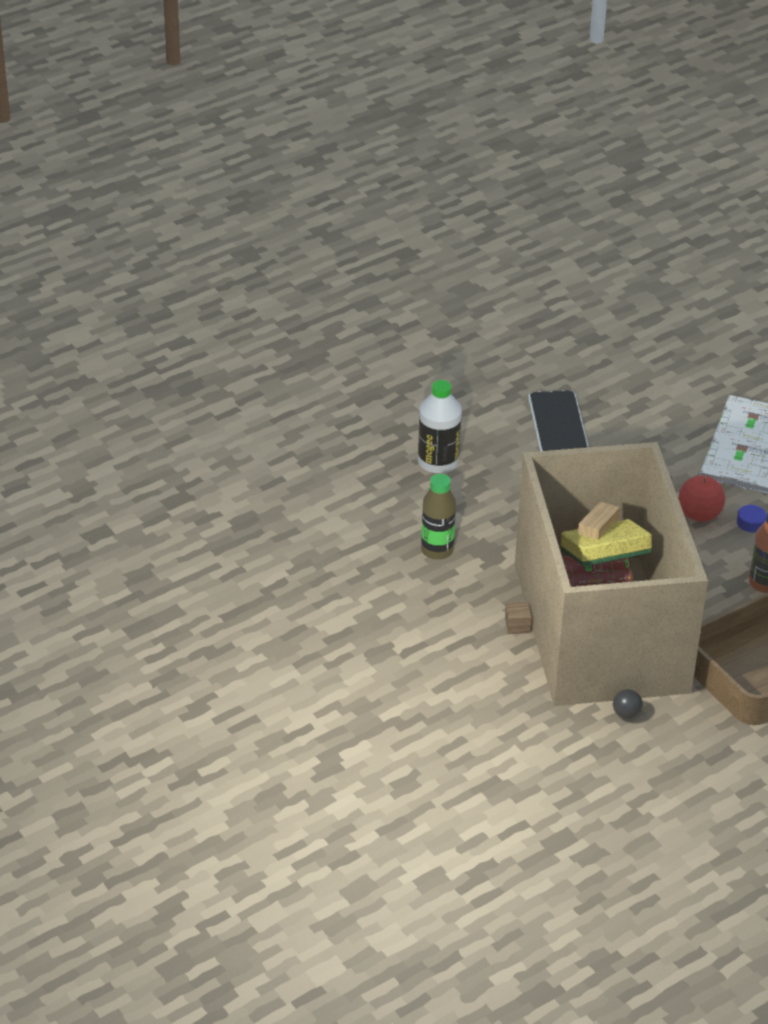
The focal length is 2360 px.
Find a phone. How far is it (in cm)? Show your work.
Location: (557, 420)
Endpoints: (534, 425), (580, 415)
Size in pixels = √((580 - 534)² + (425 - 415)²) = 47 px
Physical size ≈ 7.9 cm
Distance = focal length × physical size / size in pixels = 2360 × 7.9 / 47 = 396.7 cm
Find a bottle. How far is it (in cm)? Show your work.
Location: (438, 519)
Endpoints: (422, 516), (454, 517)
Size in pixels = √((454 - 422)² + (517 - 516)²) = 32 px
Physical size ≈ 4.8 cm
Distance = focal length × physical size / size in pixels = 2360 × 4.8 / 32 = 354.0 cm
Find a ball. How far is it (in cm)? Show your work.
Location: (627, 704)
Endpoints: (628, 689), (628, 719)
Size in pixels = 719 - 689 = 30 px
Physical size ≈ 4.2 cm
Distance = focal length × physical size / size in pixels = 2360 × 4.2 / 30 = 330.4 cm
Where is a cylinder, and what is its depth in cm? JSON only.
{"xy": [751, 518], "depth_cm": 363.5}
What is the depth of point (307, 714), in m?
3.332
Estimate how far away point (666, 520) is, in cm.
339.5
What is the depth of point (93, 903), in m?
3.070
